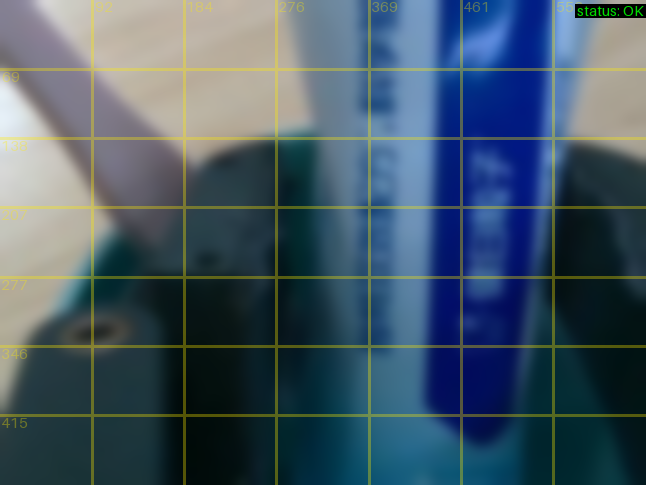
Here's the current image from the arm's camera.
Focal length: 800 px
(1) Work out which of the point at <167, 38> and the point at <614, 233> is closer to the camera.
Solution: The point at <614, 233>.
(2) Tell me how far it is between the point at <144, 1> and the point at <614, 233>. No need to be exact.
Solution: 25 cm.
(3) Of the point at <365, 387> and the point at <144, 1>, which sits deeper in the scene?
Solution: The point at <144, 1>.
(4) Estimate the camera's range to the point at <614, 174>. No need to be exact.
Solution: 9 cm.
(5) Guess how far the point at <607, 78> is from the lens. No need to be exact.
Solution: 29 cm.
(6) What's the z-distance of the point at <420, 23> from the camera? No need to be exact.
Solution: 7 cm.
